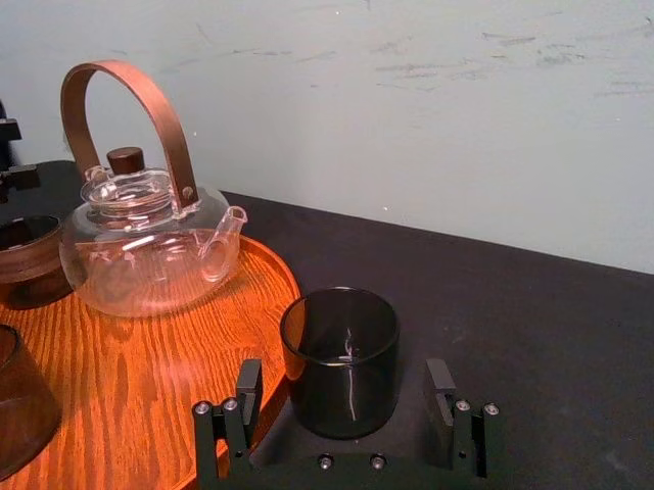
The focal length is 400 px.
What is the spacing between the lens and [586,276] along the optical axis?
33.3 cm

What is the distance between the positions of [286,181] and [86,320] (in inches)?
10.80

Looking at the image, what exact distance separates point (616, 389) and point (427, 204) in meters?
0.24

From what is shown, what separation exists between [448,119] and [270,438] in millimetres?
308

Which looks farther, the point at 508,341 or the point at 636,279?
the point at 636,279

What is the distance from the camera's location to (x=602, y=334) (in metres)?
0.28

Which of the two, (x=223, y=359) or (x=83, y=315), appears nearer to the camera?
(x=223, y=359)

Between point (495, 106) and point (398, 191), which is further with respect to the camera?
point (398, 191)

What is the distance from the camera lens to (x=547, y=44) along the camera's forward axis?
31.1 cm

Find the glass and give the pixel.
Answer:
(340,353)

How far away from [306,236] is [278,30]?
0.725ft

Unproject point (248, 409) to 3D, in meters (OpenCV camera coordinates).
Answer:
(-0.031, 0.061, 0.154)

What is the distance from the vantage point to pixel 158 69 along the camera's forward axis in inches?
21.30

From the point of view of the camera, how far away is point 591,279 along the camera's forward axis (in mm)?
330

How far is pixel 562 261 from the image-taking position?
35.5 centimetres

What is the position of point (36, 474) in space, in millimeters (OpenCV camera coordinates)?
(-153, 116, 208)

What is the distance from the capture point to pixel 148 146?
2.041 feet

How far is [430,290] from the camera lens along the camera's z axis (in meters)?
0.33
